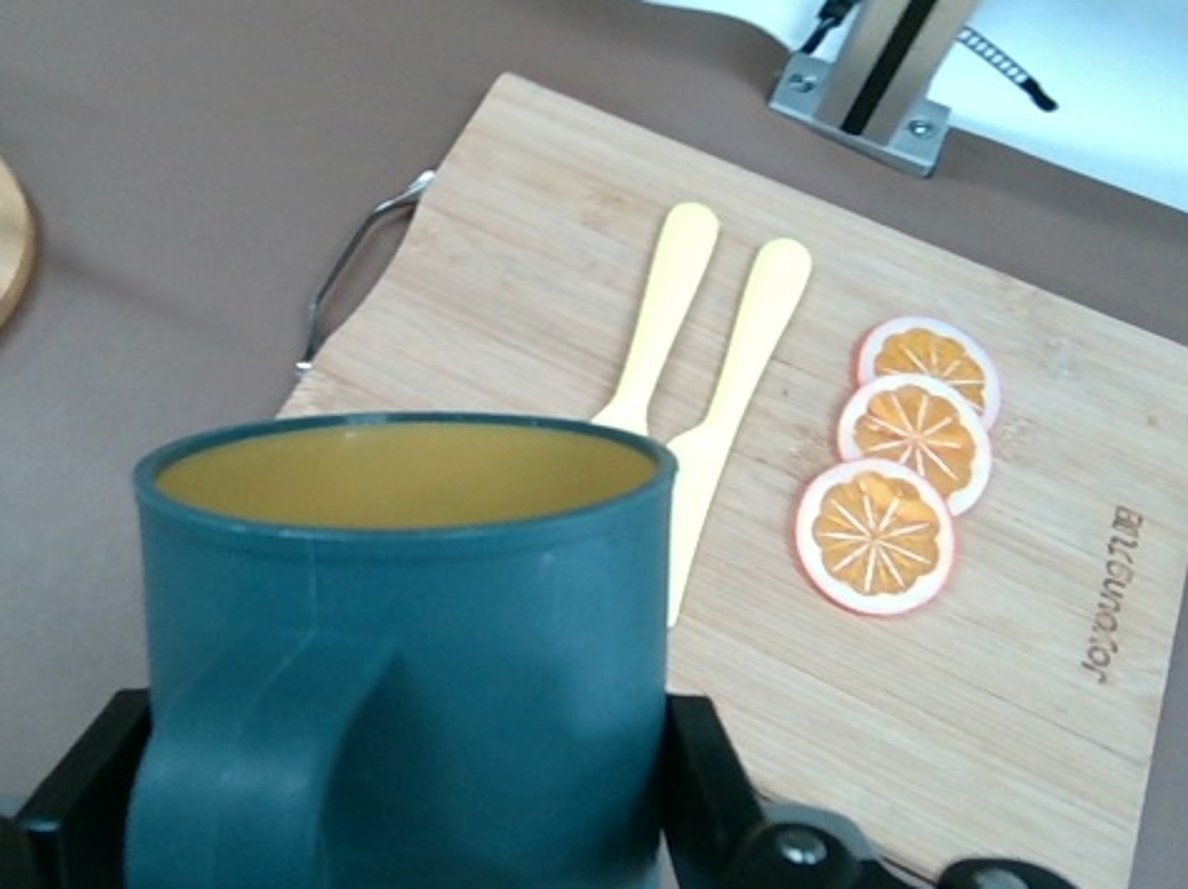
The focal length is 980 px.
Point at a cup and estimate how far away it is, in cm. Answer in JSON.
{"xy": [397, 787], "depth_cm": 11.2}
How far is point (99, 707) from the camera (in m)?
0.339
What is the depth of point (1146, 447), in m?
0.375
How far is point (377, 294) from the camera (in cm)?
39.6
